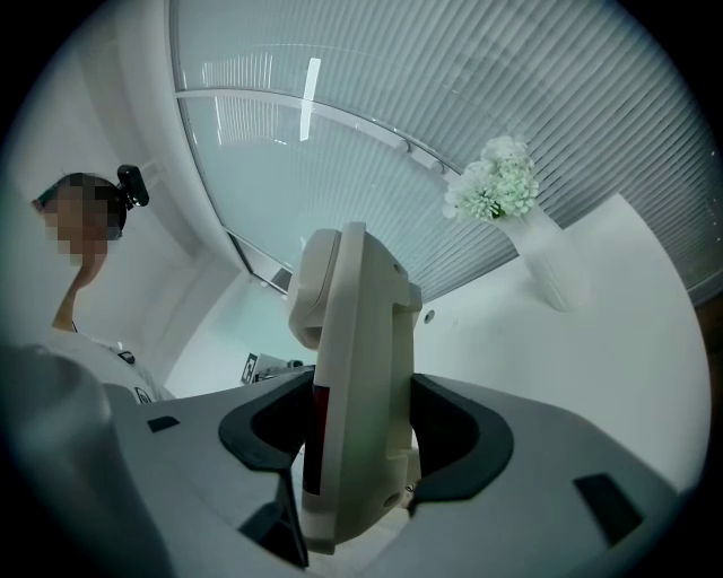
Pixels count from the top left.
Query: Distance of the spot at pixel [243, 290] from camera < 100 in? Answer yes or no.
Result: Yes.
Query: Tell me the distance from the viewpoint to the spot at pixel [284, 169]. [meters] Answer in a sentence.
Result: The spot at pixel [284, 169] lies at roughly 0.525 m from the camera.
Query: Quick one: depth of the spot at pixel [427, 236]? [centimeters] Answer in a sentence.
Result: The camera sees the spot at pixel [427, 236] at a depth of 50.4 cm.
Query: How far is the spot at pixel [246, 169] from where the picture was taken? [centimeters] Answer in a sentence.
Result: From where the picture was taken, the spot at pixel [246, 169] is about 58.2 cm away.
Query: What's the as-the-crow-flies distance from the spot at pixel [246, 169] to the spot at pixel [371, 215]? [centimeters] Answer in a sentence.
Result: The estimated distance from the spot at pixel [371, 215] to the spot at pixel [246, 169] is 61.4 cm.
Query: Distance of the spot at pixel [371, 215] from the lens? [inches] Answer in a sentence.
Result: The distance between the lens and the spot at pixel [371, 215] is 21.2 in.
